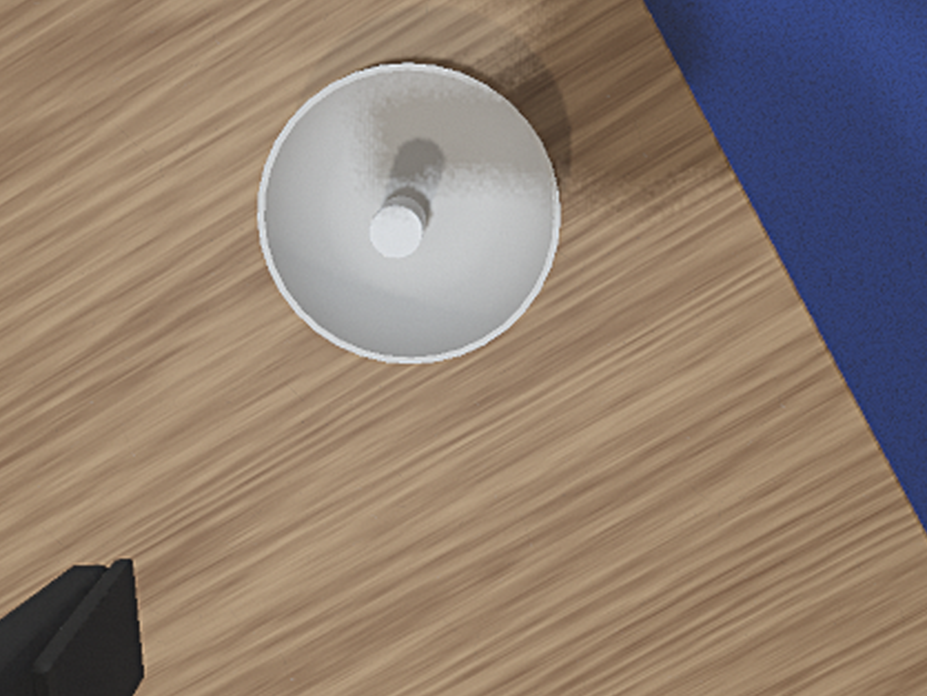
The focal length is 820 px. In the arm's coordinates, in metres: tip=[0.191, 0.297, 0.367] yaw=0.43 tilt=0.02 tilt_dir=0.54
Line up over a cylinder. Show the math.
Cylinder: pixel (398, 227)
Spot straight below the gripper: (476, 232)
Offset right in the image: about -0.036 m
Offset up in the image: about 0.010 m
Image right, in the arm's axes = (cos(yaw), sin(yaw)) = (cos(0.43), sin(0.43)) = (0.909, 0.417)
Image up, in the arm's axes = (-sin(yaw), cos(yaw)) = (-0.417, 0.909)
Move = offset right * image right + offset up * image up = -0.036 * (0.909, 0.417) + 0.010 * (-0.417, 0.909) = (-0.037, -0.006) m
Goal = tip + move = (0.191, 0.297) + (-0.037, -0.006) = (0.154, 0.291) m
Length of the move = sqrt((-0.037)^2 + (-0.006)^2) = 0.037 m
Lined up already (within 0.02 m)? 0.037 >= 0.02, so no
